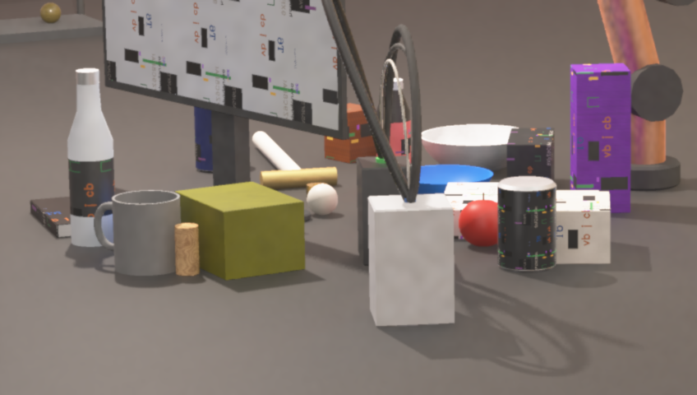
Measured from the camera, the mug seen at (141, 231) is 3.3 m away.
The depth of the ball seen at (322, 199) is 3.6 m.
The hammer seen at (288, 168) lies at roughly 3.9 m from the camera.
The straight-line distance between the mug seen at (141, 231) and the bottle seen at (90, 163) is 0.2 m.
